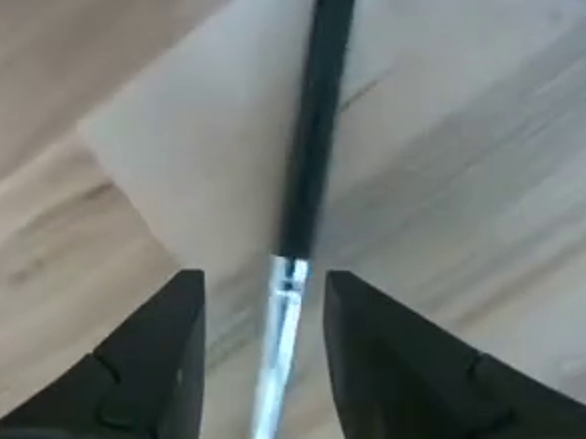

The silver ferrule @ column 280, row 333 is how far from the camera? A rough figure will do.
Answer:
0.14 m
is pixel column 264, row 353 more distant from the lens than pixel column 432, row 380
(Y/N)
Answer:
Y
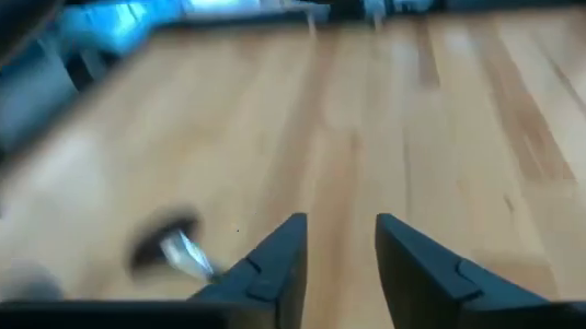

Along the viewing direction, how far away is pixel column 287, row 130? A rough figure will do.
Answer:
0.39 m
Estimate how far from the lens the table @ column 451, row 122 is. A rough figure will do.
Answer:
0.35 m
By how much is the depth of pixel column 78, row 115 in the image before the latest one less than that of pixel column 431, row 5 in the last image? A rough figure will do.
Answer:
0.43 m
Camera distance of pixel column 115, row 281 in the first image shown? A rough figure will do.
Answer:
0.13 m
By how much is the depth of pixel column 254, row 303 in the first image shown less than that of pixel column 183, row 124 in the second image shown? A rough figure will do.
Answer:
0.31 m
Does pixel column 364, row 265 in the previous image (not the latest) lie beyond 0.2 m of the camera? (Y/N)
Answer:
N
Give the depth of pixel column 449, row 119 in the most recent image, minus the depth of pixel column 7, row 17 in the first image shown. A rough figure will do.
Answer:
0.24 m
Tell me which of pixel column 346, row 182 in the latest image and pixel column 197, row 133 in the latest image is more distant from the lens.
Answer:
Pixel column 197, row 133 in the latest image
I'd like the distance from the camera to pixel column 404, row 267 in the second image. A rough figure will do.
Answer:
0.08 m
